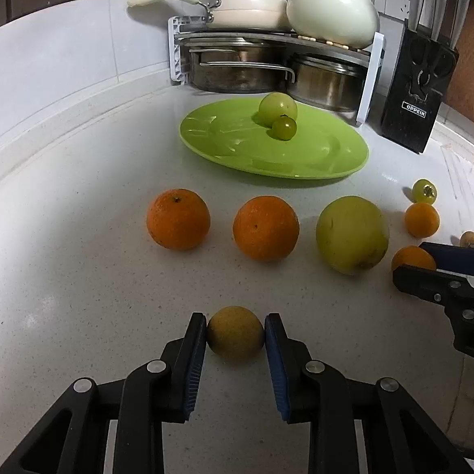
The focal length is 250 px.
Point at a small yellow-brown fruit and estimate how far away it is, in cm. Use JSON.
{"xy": [234, 333], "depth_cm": 11.0}
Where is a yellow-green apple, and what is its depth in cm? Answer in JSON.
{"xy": [352, 235], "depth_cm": 13.0}
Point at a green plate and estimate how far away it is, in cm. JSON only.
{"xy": [319, 160], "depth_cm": 24.1}
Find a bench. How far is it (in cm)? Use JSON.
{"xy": [35, 306], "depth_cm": 13.6}
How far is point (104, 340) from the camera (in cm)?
12.8
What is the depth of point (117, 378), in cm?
11.5
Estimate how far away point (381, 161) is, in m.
0.27
